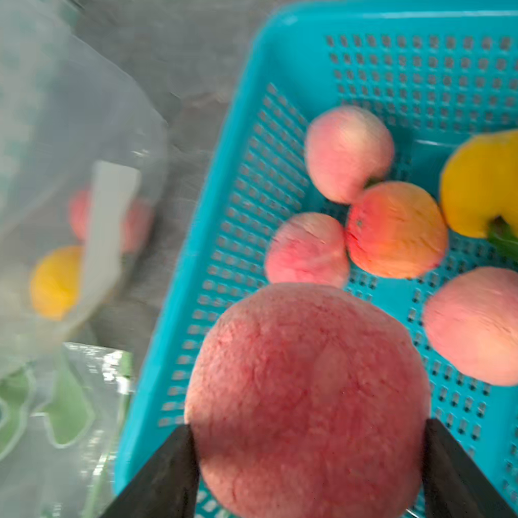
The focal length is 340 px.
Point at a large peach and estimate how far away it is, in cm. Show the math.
Pixel: (394, 226)
Endpoints: (346, 230), (447, 230)
Size in pixels = 447 - 346 = 101 px
Actual size: about 7.2 cm
Distance from the camera = focal length * actual size / size in pixels = 340 * 7.2 / 101 = 24.2 cm
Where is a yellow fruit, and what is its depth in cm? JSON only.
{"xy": [503, 177], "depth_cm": 21.6}
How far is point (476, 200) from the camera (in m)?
0.227
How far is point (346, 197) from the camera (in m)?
0.280
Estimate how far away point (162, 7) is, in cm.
47.8
